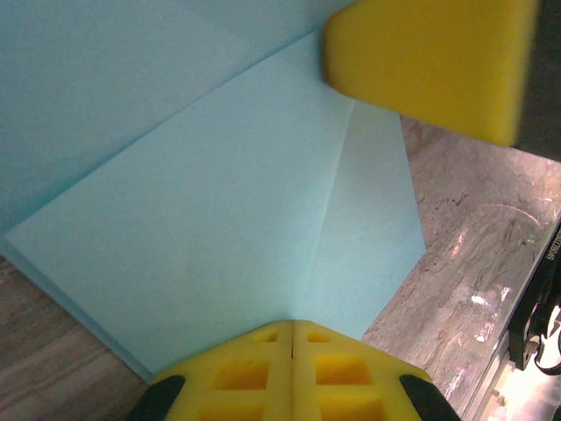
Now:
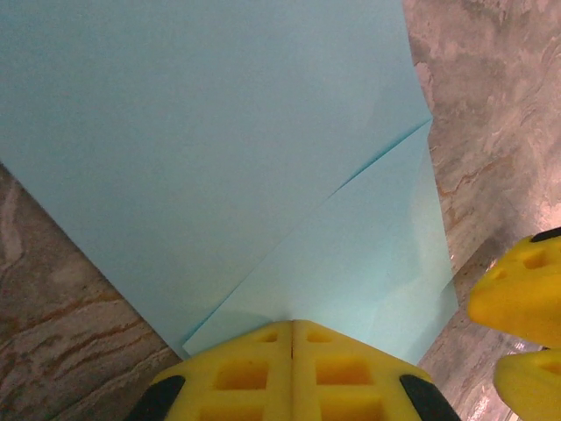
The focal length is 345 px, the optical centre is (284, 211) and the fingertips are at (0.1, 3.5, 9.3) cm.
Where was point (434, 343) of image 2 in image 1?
[404, 286]
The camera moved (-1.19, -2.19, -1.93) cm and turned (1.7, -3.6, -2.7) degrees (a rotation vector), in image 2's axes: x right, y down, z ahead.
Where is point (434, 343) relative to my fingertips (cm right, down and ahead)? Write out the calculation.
Match in image 1: (404, 286)
Lens distortion: small
Corrected for the turn = (404, 286) rotated by (-1.7, 3.6, 2.7) degrees = (426, 305)
Disparity in y = 305 - 343 = -38 px
Pixels from centre = 305 - 211 = 94 px
Depth = (focal length · move down - pixels from centre · move ahead) / disparity = (345 · (-2.19) - 94 · (-1.93)) / (-38) = (-755.55 - (-181.42)) / (-38) = -574.13 / (-38) = 15.1 cm
Right of the camera = (x - centre x) · depth / focal length = (434 - 284) · 15.1 / 345 = 6.6 cm
Down from the camera = (y - centre y) · depth / focal length = (343 - 211) · 15.1 / 345 = 5.8 cm
From the fingertips = (right, down, depth) - fingertips = (6.6, 5.8, 15.1) - (0.1, 3.5, 9.3) = (6.5, 2.3, 5.8) cm
Between the fingers? no
